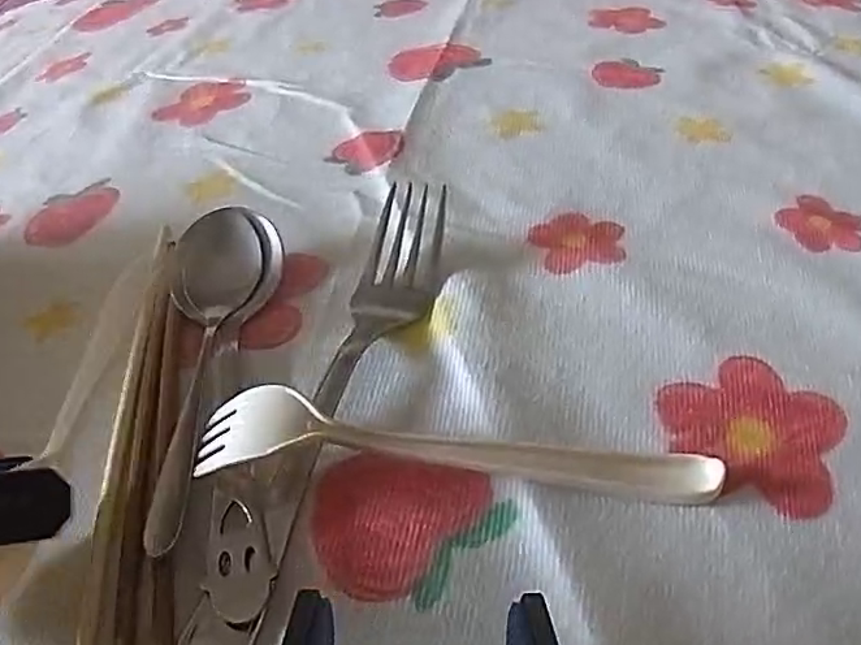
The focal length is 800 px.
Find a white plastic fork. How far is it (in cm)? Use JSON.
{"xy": [262, 421], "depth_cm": 20.7}
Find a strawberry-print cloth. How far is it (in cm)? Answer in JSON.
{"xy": [760, 216], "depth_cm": 27.1}
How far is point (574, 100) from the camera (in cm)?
34.3
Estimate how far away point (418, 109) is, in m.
0.352
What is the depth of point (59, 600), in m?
0.203
